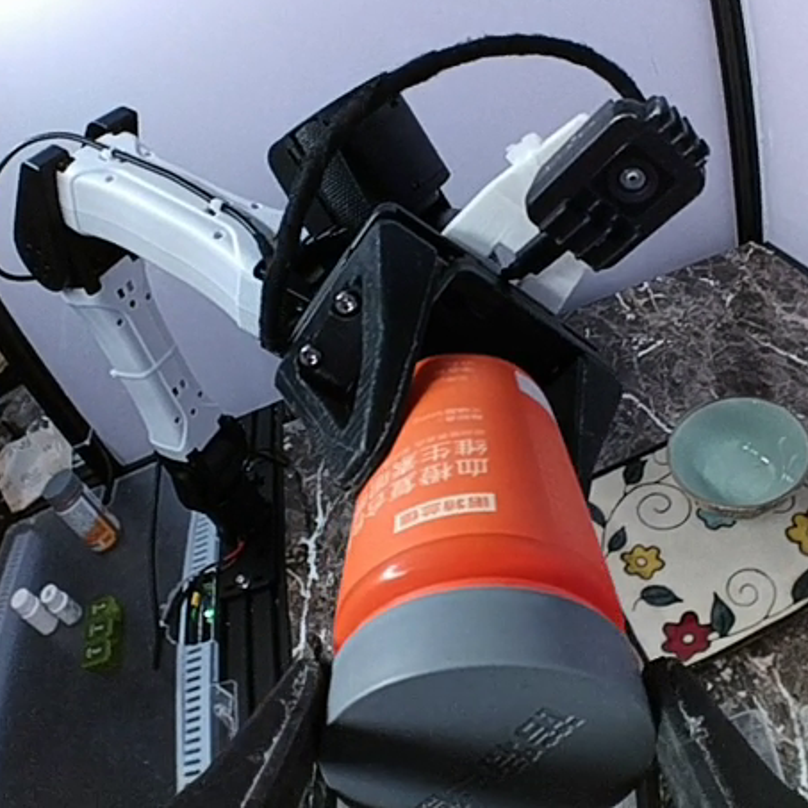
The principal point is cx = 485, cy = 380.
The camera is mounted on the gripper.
Prompt: Assuming camera axes x right, y down, z forward, what's the position vector of the floral tile with respect to the gripper fingertips, in cm?
Response: 17.1, 10.2, 35.2

